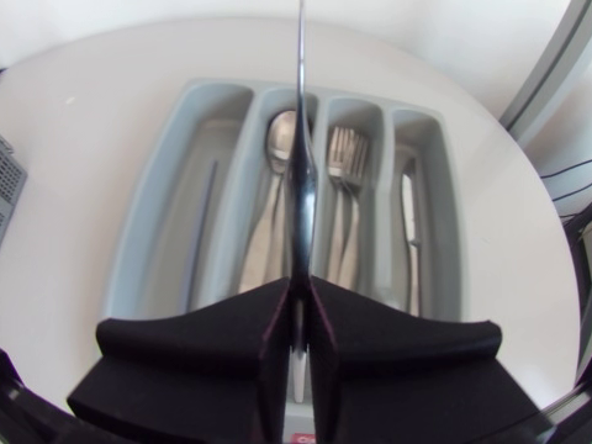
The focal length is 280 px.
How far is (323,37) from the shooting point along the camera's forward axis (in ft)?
1.388

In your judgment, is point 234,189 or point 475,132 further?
point 475,132

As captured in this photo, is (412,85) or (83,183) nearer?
(83,183)

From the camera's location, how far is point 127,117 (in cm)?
32.2

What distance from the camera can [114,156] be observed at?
0.293m

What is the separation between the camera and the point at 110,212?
0.854 feet

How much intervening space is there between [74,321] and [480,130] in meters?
0.575

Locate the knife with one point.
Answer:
[300, 123]

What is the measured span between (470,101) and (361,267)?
1.185 ft

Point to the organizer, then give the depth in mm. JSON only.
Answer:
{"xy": [160, 160], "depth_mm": 236}

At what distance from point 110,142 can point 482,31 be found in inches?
27.88

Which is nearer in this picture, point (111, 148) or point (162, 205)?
point (162, 205)

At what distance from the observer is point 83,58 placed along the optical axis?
0.412m

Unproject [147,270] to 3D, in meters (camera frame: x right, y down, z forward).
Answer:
(-0.136, 0.046, 0.229)

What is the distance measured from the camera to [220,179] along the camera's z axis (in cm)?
28.0

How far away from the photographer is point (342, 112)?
0.272m

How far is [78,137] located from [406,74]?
0.521 metres

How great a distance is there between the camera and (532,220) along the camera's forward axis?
0.906 feet

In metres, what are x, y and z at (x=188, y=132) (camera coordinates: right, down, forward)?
(-0.119, -0.097, 0.281)
